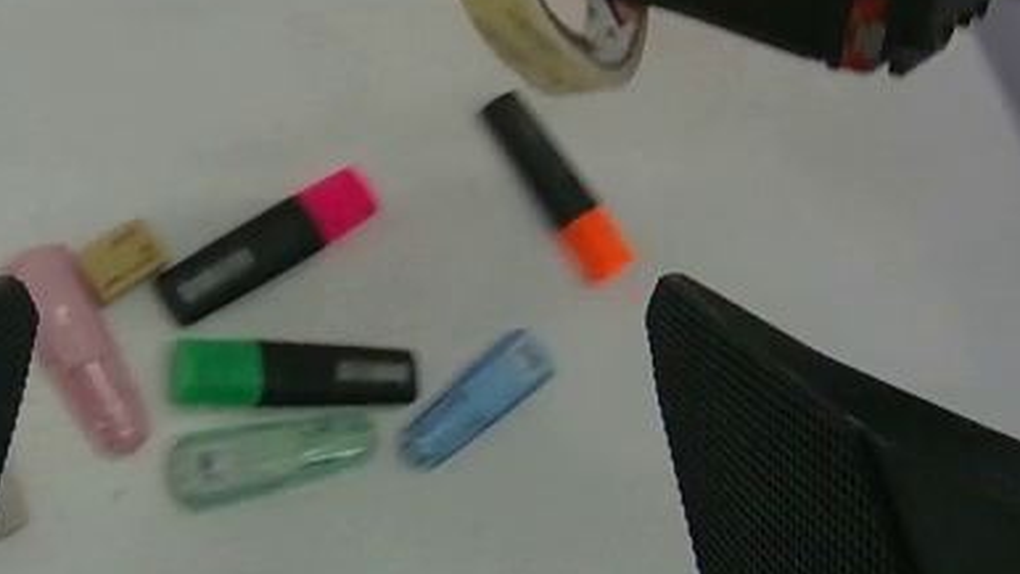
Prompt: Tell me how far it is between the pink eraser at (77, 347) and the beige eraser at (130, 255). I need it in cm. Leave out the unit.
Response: 4.3

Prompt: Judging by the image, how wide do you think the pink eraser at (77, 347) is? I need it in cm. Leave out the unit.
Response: 2.5

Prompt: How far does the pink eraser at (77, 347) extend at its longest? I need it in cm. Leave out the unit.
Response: 8.7

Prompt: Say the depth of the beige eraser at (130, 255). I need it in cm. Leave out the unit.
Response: 41.0

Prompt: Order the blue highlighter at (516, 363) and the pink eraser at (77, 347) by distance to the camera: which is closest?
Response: pink eraser

